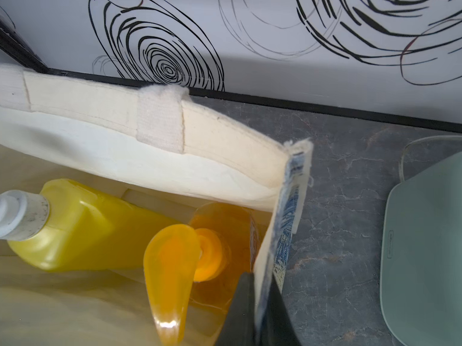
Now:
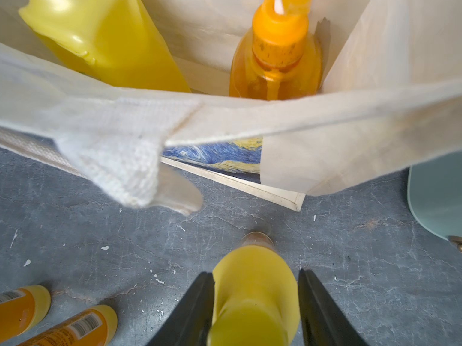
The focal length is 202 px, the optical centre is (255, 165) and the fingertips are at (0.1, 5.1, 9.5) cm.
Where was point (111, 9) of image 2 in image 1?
[76, 229]
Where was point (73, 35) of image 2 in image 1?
[43, 262]
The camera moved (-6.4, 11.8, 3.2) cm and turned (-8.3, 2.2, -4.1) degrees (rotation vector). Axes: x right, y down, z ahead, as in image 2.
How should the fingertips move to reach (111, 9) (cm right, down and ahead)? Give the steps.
Match in image 1: (76, 229)
Lens distortion: small, but non-square pixels can throw off triangulation
Estimated depth ≈ 14.2 cm
Right of the camera ≈ -10.2 cm
Down from the camera ≈ -10.3 cm
From the fingertips = (right, down, depth) - fingertips = (-10.2, -10.3, 14.2) - (0.1, 5.1, 9.5) = (-10.3, -15.4, 4.7) cm
Between the fingers? no
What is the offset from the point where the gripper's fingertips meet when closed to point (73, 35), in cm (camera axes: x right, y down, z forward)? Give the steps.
Match in image 1: (43, 262)
Lens distortion: small, but non-square pixels can throw off triangulation
Estimated depth ≈ 13.4 cm
Right of the camera ≈ -12.1 cm
Down from the camera ≈ -8.1 cm
From the fingertips = (right, down, depth) - fingertips = (-12.1, -8.1, 13.4) - (0.1, 5.1, 9.5) = (-12.2, -13.2, 3.9) cm
Between the fingers? no
